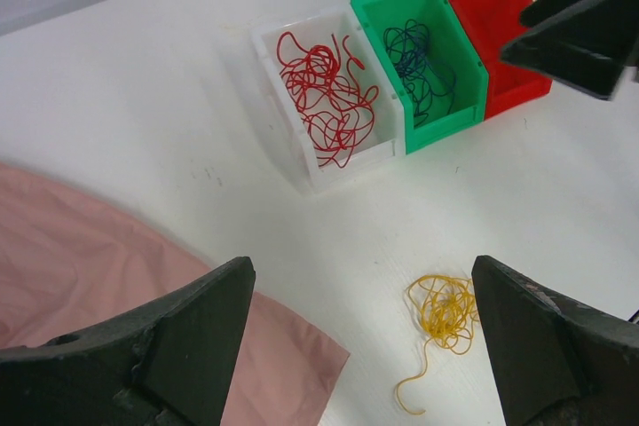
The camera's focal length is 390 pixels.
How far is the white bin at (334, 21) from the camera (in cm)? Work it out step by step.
Physical size ≈ 12.3 cm
Edges: (280, 112), (383, 70)
Apparent size = √((383 − 280)² + (112 − 70)²) = 111 px
Distance = focal length × physical size / apparent size = 390 × 12.3 / 111 = 43.2 cm
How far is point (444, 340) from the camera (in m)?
0.459
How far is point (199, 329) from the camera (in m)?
0.100
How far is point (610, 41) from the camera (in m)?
0.231
